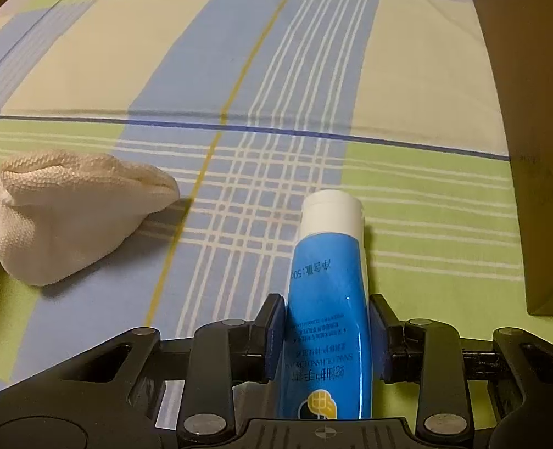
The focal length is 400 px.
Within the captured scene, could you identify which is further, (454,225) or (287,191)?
(287,191)

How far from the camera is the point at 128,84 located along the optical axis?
272mm

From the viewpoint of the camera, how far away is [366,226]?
0.191 m

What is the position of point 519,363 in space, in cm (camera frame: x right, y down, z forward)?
(4.8, 2.9, 7.0)

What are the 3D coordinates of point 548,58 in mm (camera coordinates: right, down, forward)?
(118, -73, 142)

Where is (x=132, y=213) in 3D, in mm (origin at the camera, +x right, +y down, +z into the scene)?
(-68, -5, 186)

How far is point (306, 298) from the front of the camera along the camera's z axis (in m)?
0.135

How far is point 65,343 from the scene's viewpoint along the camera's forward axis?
177mm

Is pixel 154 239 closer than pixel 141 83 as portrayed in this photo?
Yes

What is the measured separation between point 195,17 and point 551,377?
0.339m

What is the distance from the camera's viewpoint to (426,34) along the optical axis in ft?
0.866

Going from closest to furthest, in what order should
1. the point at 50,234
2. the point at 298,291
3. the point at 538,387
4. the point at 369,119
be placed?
the point at 538,387 → the point at 298,291 → the point at 50,234 → the point at 369,119

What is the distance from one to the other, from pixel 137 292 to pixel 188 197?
57 mm

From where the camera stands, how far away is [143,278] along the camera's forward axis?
19.1 centimetres

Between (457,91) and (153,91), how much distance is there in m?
0.200

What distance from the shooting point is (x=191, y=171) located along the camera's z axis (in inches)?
8.77

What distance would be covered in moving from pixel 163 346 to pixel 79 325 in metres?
0.114

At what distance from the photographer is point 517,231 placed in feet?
0.582

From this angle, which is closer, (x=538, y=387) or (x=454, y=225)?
(x=538, y=387)

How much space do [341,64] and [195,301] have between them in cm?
17.5

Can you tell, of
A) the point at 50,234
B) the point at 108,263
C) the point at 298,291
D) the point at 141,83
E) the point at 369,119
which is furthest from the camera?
the point at 141,83

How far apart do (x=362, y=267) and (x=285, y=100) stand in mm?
138

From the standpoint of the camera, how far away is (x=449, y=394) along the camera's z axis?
0.212ft
